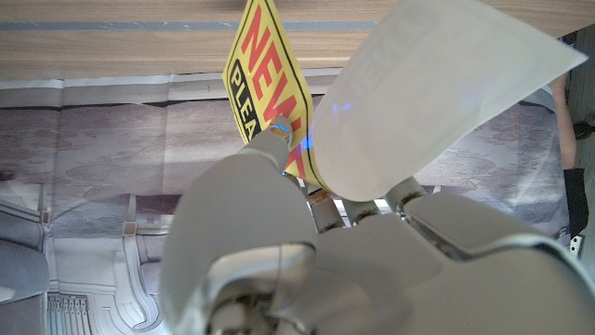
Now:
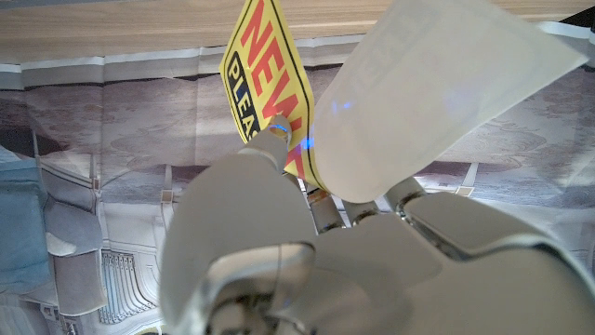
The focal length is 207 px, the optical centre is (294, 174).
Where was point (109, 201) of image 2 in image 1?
[60, 236]
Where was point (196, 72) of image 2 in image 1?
[166, 98]
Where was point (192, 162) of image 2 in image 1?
[159, 191]
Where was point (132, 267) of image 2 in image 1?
[85, 311]
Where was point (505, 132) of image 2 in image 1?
[461, 158]
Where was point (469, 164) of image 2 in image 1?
[432, 187]
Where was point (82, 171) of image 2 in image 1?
[28, 203]
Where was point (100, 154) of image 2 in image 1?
[53, 183]
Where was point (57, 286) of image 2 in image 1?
out of view
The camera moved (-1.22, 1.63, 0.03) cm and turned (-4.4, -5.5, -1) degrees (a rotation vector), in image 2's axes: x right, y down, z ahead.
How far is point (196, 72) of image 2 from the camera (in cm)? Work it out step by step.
Same point in image 1: (166, 98)
Lens distortion: small, but non-square pixels can throw off triangulation
Depth ≈ 41.5 cm
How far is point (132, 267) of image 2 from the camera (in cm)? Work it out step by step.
Same point in image 1: (85, 311)
Lens distortion: small, but non-square pixels can throw off triangulation
Depth ≈ 46.6 cm
